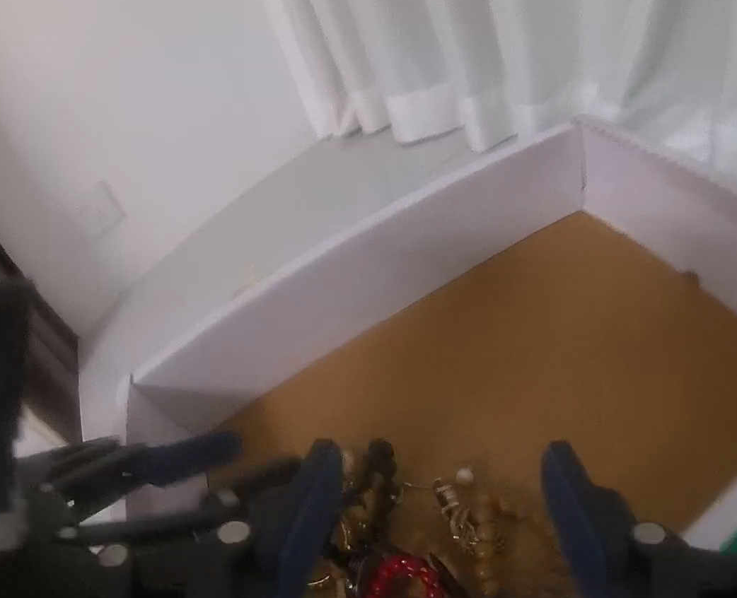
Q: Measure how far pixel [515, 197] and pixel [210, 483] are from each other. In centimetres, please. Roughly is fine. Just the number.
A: 38
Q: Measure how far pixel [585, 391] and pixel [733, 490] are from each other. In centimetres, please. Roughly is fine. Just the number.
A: 16
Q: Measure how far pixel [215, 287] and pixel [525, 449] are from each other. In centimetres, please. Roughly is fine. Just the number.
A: 49
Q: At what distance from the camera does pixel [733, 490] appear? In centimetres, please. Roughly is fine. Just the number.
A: 11
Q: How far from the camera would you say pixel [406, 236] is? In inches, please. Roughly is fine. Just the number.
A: 14
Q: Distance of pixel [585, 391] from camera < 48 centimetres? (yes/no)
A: Yes
